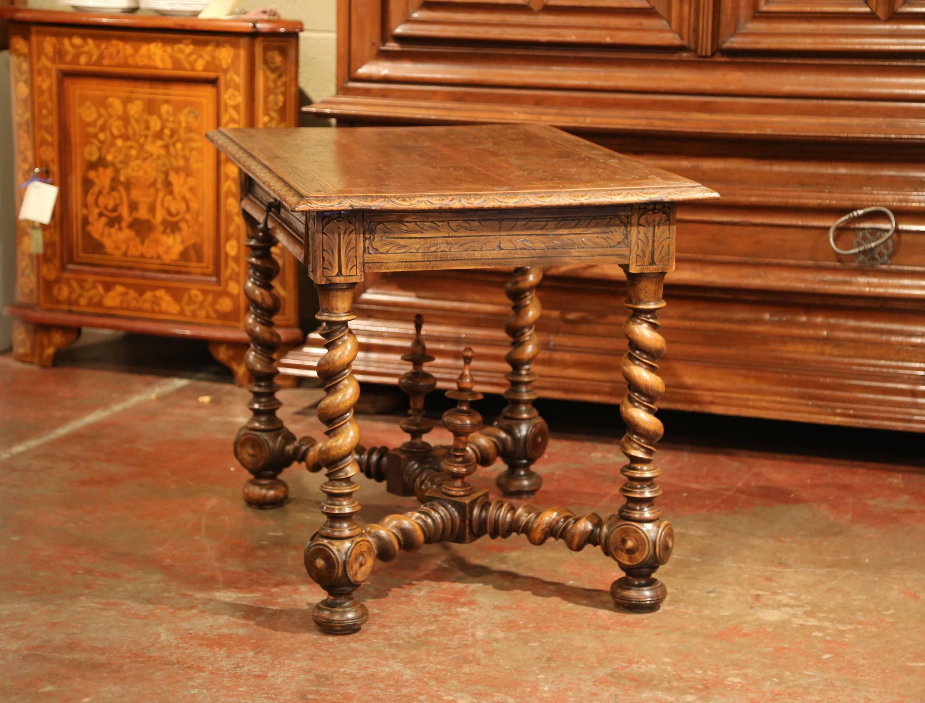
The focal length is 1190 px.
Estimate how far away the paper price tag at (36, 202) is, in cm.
411.7
